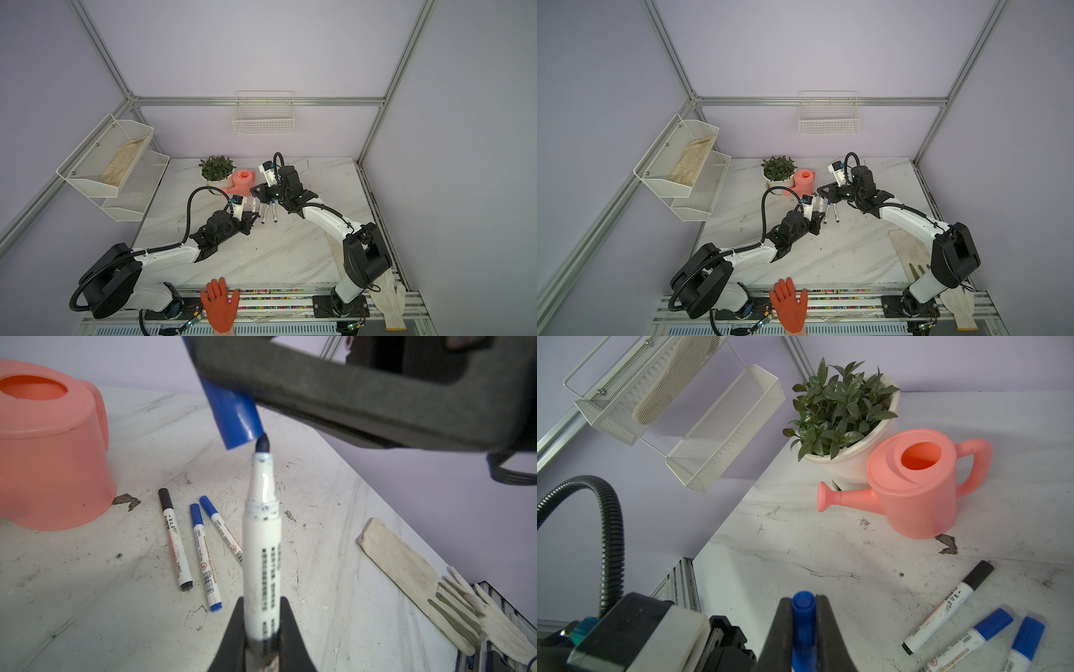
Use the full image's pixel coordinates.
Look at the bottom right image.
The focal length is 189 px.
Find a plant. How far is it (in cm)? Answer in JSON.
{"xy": [842, 409], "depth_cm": 24.4}
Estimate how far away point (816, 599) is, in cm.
8.7
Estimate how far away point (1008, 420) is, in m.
0.293
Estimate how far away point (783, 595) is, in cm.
36.2
